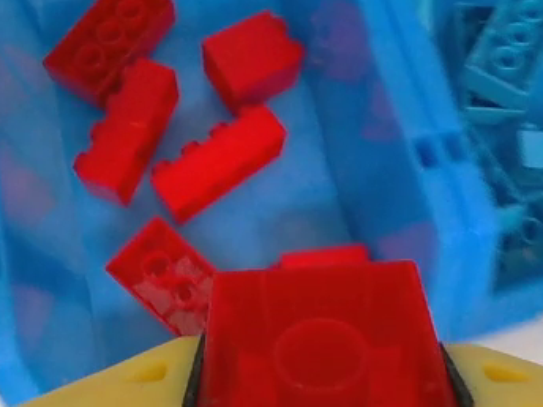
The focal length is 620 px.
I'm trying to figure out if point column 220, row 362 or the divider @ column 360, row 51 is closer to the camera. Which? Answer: point column 220, row 362
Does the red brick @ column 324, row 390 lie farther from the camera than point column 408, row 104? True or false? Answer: false
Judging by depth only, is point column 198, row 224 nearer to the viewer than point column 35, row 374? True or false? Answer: false
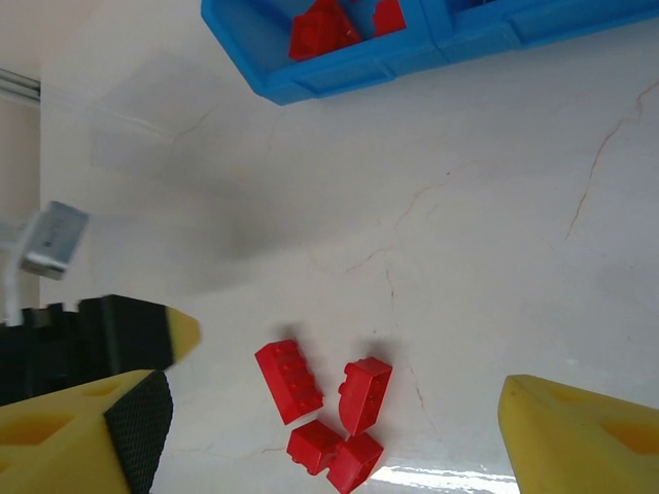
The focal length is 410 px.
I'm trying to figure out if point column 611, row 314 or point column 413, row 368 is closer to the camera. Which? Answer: point column 611, row 314
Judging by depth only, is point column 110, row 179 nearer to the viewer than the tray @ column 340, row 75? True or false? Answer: false
